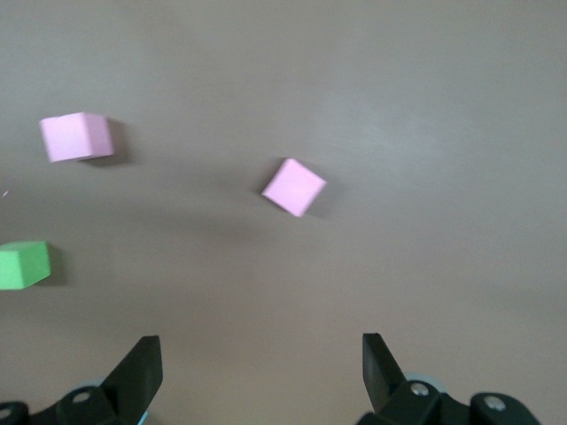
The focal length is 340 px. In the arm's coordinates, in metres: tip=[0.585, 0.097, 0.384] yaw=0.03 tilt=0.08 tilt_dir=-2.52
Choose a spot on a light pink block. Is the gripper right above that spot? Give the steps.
Light pink block: pixel (294, 188)
Spot straight below the gripper: (292, 212)
Error right in the image: about 0.004 m
Error up in the image: about 0.044 m
Image right, in the arm's axes = (cos(yaw), sin(yaw)) = (cos(0.03), sin(0.03)) = (1.000, 0.030)
Image up, in the arm's axes = (-sin(yaw), cos(yaw)) = (-0.030, 1.000)
Move = error right * image right + error up * image up = 0.004 * (1.000, 0.030) + 0.044 * (-0.030, 1.000) = (0.003, 0.044) m
New position = tip + move = (0.585, 0.097) + (0.003, 0.044) = (0.588, 0.141) m
Length of the move = sqrt(0.003^2 + 0.044^2) = 0.044 m
Lined up (within 0.02 m)? 0.044 >= 0.02, so no
